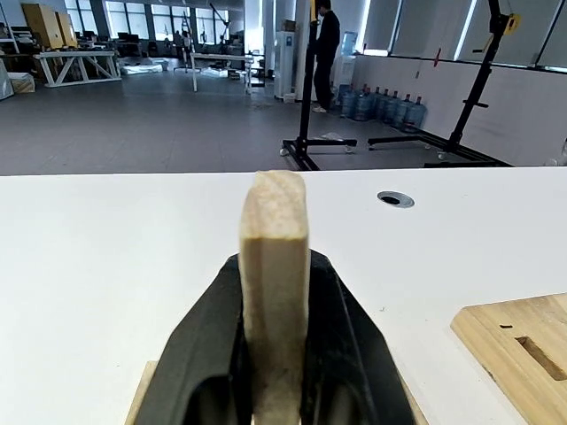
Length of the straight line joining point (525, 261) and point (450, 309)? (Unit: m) about 0.160 m
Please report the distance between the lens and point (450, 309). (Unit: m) about 0.262 m
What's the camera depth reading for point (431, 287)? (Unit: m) about 0.286 m
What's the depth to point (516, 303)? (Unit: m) about 0.236 m
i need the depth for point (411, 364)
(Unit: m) about 0.212 m
